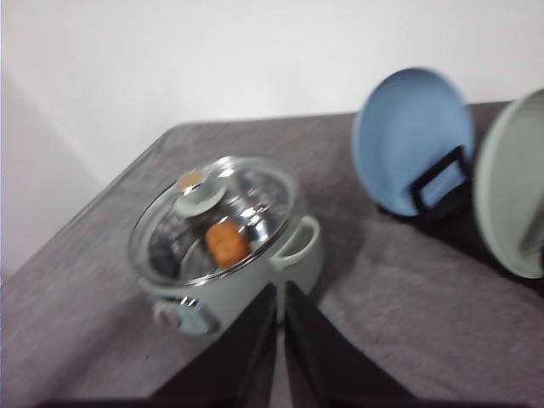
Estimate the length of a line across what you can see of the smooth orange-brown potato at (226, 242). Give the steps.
True size ≈ 4.7 cm
Edges: (210, 251), (241, 235)
Size in the image = sqrt((241 - 210)^2 + (251 - 235)^2) = 35 px
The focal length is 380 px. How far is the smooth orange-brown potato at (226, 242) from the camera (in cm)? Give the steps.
Distance = focal length * true size / size in the image = 380 * 4.7 / 35 = 51.0 cm
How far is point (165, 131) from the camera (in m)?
1.21
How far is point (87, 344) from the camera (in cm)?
59.9
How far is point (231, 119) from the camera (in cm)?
104.4
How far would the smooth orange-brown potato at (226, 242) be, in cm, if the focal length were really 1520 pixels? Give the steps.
Distance = focal length * true size / size in the image = 1520 * 4.7 / 35 = 204.1 cm
